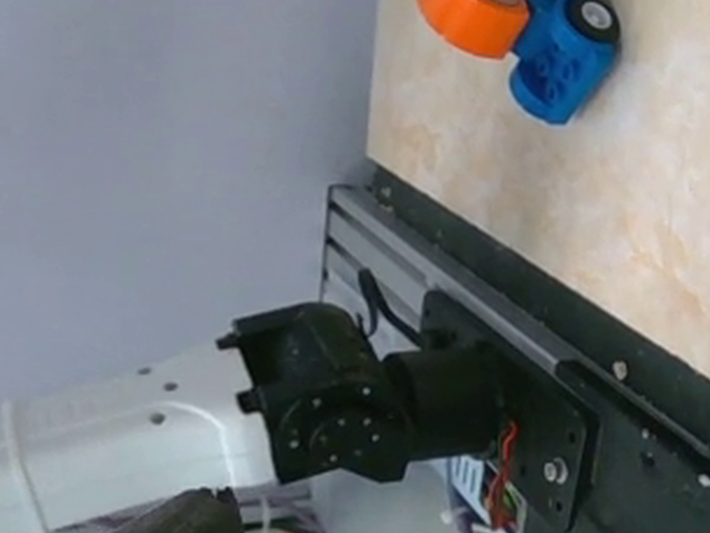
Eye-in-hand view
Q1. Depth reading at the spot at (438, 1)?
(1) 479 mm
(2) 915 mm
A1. (1) 479 mm

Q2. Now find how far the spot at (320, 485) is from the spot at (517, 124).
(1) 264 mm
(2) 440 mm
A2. (2) 440 mm

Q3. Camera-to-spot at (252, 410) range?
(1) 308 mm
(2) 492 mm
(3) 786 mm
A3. (2) 492 mm

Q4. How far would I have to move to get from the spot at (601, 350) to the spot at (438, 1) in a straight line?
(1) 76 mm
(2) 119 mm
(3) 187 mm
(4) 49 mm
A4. (3) 187 mm

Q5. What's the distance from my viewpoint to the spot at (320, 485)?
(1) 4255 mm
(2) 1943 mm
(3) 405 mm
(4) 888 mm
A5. (4) 888 mm

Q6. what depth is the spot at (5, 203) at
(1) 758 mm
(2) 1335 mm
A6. (1) 758 mm

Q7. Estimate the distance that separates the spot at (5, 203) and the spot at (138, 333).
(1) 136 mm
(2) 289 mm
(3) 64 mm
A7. (1) 136 mm

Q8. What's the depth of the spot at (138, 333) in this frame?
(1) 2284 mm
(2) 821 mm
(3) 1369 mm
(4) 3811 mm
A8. (2) 821 mm

